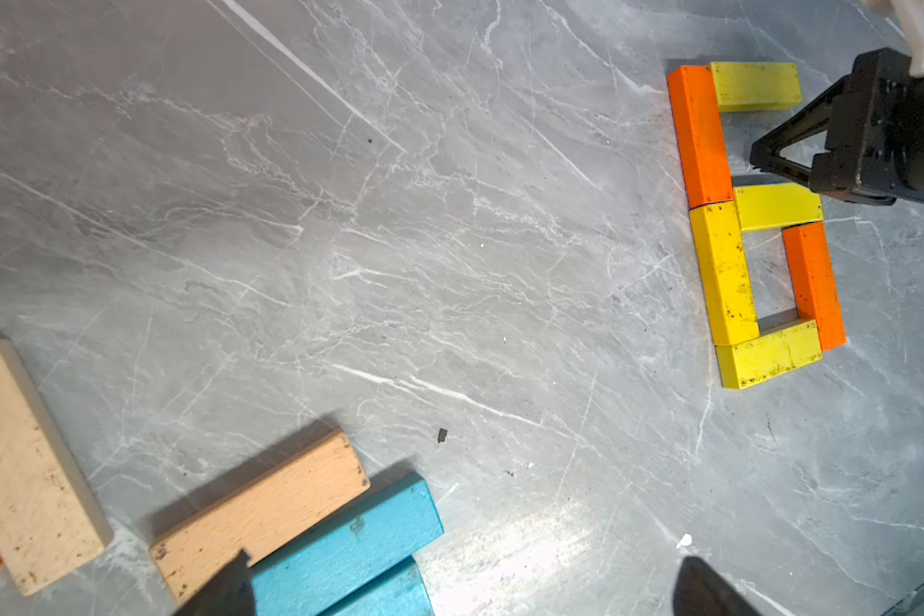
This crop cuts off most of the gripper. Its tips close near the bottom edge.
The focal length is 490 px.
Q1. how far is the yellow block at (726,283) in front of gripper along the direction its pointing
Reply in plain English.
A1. Around 24.1 centimetres to go.

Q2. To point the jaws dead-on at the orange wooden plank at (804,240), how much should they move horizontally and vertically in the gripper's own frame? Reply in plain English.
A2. You'd move 25.2 centimetres to the right and 3.3 centimetres down.

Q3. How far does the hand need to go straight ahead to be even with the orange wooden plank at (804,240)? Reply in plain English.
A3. 28.4 centimetres more.

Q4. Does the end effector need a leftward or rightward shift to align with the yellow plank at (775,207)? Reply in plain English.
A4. Confirmed: right.

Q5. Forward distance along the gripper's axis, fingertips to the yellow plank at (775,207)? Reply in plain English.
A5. About 28.5 centimetres, forward only.

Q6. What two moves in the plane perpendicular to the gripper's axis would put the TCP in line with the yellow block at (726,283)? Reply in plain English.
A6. The sideways and vertical offset from the gripper's axis to the yellow block at (726,283) is 17.6 centimetres to the right and 4.6 centimetres down.

